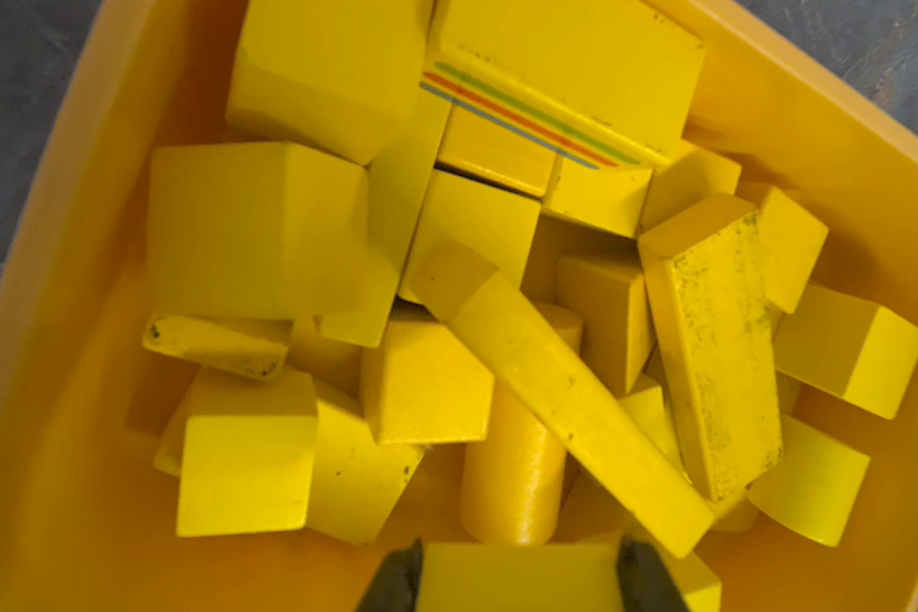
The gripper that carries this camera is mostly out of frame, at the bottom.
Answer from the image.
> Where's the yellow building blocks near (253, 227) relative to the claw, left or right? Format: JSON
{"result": "left"}
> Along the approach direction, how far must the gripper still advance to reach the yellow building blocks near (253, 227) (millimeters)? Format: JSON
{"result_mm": 34}
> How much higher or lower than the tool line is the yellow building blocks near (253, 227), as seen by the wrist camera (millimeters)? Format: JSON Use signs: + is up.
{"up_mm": 43}
